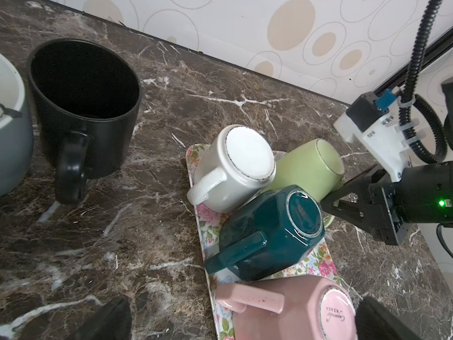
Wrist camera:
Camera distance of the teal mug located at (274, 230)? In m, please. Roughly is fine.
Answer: Approximately 0.22 meters.
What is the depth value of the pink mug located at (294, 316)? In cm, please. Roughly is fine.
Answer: Approximately 19 centimeters.
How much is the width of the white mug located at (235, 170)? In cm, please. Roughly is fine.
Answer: Approximately 7 centimeters.
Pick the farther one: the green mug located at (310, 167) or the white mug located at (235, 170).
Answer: The green mug.
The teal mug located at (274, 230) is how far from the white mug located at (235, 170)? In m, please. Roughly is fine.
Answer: Approximately 0.07 meters.
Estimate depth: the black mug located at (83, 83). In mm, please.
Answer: Approximately 229 millimeters.
